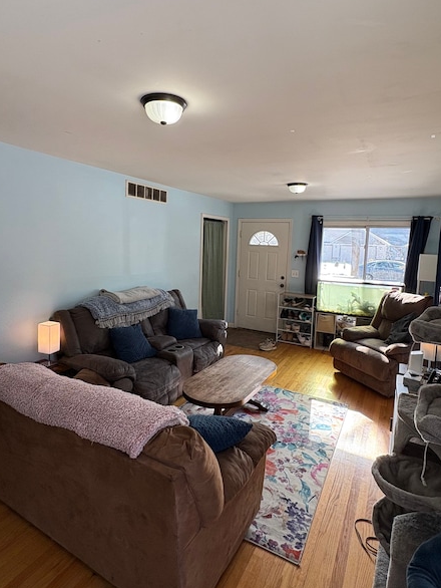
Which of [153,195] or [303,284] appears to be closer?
[153,195]

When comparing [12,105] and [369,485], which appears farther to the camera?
[369,485]

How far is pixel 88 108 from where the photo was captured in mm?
1924

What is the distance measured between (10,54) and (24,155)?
5.71 feet

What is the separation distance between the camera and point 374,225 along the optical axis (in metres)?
5.42

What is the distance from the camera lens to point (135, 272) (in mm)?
4344

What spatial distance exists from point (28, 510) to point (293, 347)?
4.44 meters

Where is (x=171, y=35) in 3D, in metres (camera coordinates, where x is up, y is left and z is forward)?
(0.95, 0.18, 1.21)

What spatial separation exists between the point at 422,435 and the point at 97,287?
338 centimetres

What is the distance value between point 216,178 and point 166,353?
207 cm

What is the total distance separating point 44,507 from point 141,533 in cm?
74

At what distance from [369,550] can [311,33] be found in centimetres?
257

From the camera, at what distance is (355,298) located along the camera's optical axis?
557 cm

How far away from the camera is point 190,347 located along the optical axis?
3985 millimetres

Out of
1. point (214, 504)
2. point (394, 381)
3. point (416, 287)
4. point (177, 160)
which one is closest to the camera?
point (214, 504)

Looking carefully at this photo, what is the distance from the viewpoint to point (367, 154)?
2790mm

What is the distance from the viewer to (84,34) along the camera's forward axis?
3.96 feet

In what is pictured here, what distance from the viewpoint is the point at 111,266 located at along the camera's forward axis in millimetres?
3964

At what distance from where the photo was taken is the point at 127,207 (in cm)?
409

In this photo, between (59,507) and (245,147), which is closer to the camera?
(59,507)

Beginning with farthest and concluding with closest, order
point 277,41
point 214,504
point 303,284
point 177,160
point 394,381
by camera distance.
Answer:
point 303,284, point 394,381, point 177,160, point 214,504, point 277,41

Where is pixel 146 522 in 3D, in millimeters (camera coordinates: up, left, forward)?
(-918, 303, 1452)

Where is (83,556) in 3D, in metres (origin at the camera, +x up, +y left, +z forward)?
(-1.30, 0.69, 1.79)
